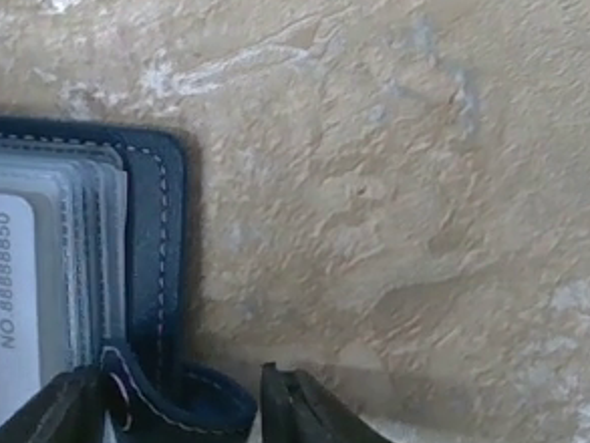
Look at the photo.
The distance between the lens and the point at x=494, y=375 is 15 centimeters.
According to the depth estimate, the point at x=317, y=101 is 14 centimeters from the camera.
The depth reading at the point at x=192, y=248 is 15 centimeters.
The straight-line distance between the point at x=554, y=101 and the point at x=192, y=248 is 6 centimeters.
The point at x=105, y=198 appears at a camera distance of 14 centimeters.
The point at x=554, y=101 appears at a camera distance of 13 centimeters.
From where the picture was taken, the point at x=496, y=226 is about 14 centimeters away.
